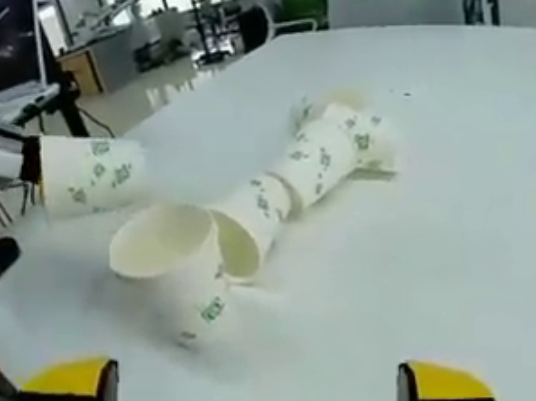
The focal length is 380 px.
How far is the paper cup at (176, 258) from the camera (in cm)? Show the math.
Physical size: about 9.6 cm
Endpoints: (138, 215), (226, 315)
Apparent size = sqrt((226 - 138)^2 + (315 - 215)^2) = 133 px
Depth = focal length * physical size / apparent size = 380 * 9.6 / 133 = 27.4 cm
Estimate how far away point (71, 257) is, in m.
0.41
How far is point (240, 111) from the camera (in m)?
0.67
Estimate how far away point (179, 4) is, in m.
5.33
